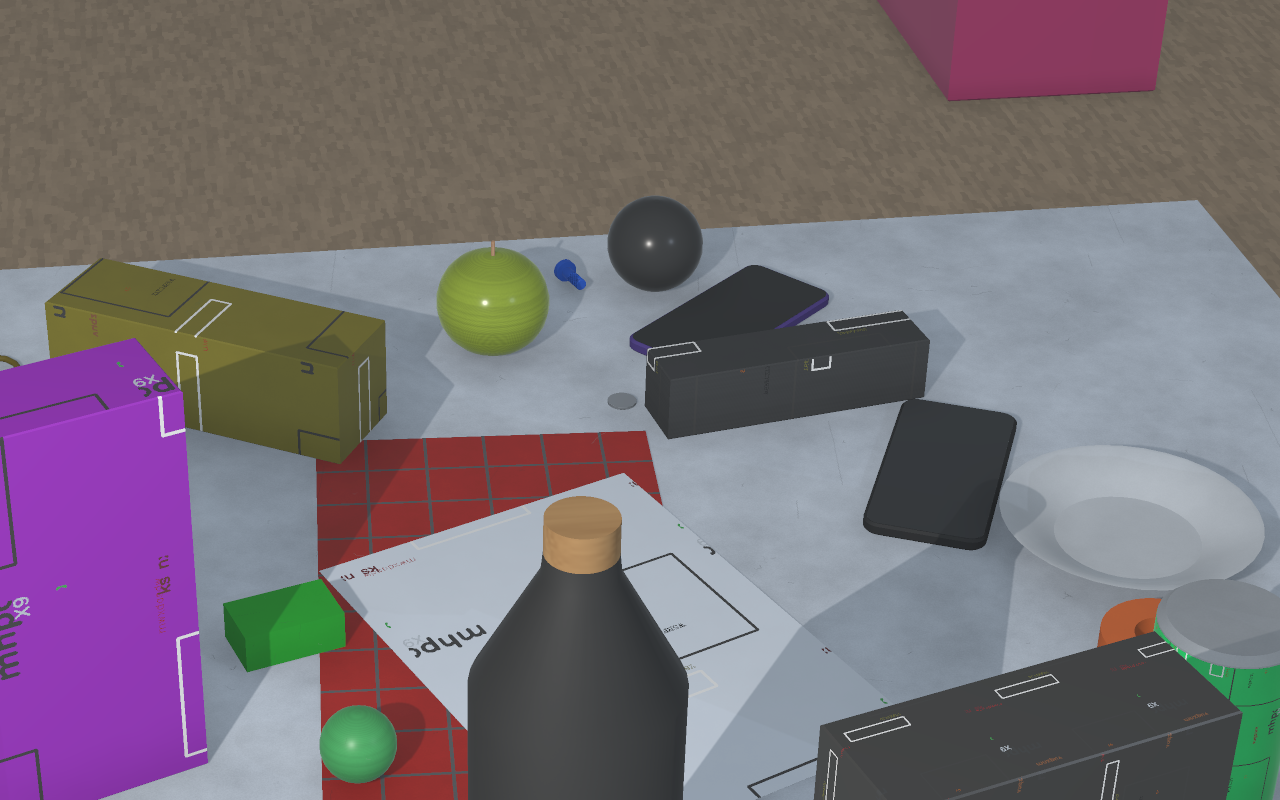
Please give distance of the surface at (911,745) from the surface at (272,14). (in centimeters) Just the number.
372

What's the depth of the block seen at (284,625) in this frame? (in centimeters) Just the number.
139

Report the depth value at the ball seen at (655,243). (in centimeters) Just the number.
174

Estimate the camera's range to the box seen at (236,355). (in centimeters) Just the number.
156

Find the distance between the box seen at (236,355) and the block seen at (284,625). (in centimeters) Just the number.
23

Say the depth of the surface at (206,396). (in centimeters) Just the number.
159

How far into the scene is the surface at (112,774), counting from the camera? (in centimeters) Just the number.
129

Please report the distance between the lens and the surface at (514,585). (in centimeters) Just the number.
147

